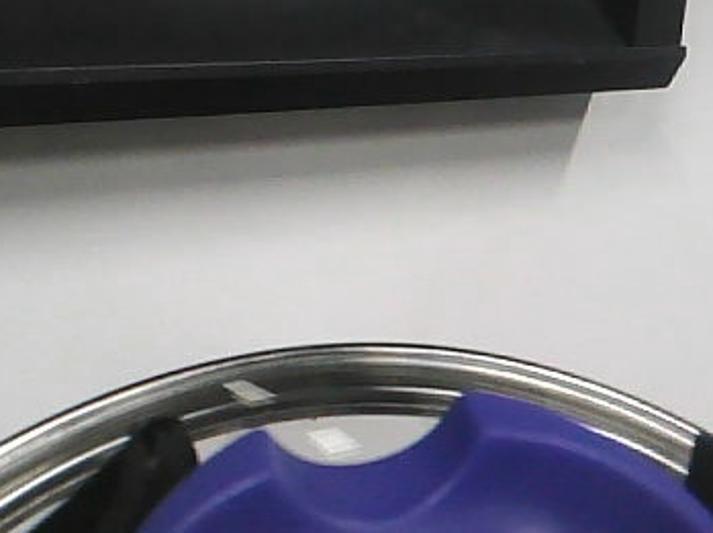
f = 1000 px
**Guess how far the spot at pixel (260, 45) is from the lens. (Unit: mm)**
About 443 mm.

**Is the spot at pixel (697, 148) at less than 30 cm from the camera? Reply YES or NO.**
NO

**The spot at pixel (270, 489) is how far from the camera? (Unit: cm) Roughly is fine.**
9 cm, roughly.

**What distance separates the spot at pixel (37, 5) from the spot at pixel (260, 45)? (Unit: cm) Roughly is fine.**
About 9 cm, straight-line.

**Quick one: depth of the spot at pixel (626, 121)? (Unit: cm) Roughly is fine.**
Looks like 61 cm.

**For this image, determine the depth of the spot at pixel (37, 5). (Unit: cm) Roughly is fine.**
About 40 cm from the camera.

